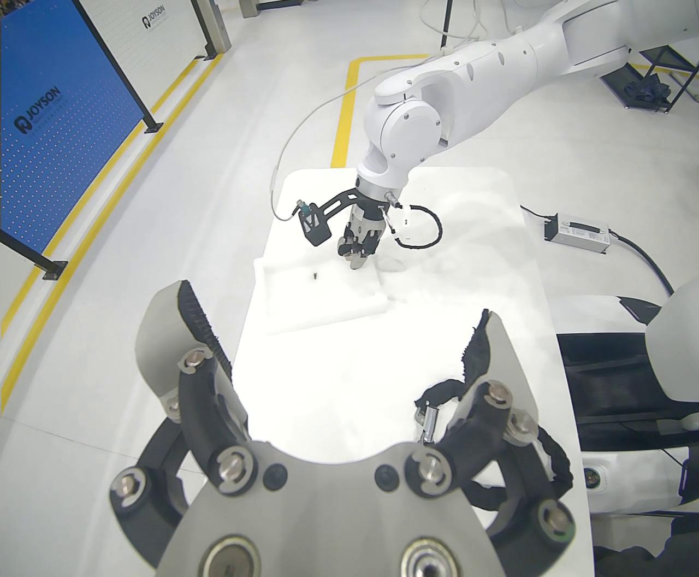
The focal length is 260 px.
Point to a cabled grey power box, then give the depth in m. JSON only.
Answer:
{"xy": [578, 234], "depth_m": 1.194}

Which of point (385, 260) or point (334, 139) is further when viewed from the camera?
point (334, 139)

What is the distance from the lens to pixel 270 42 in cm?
292.8

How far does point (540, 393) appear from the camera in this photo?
1.379 ft

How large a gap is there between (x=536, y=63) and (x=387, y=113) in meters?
0.181

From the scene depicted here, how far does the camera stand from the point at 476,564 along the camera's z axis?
1.81 inches

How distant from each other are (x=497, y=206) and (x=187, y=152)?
2.300m

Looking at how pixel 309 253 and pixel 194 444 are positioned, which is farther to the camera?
pixel 309 253

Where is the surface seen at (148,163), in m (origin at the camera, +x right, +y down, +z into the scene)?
(-1.510, -1.052, 2.038)

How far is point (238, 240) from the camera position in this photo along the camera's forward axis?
1503mm

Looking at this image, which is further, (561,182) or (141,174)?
(141,174)

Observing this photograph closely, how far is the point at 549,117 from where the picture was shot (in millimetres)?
1734

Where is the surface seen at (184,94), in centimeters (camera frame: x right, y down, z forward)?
(-154.0, -203.6, 255.6)

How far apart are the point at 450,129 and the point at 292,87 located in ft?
8.708

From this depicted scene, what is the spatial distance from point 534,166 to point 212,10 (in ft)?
12.074

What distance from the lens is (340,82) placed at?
2.256 m

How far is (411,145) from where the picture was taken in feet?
1.052

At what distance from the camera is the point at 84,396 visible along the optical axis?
1130mm
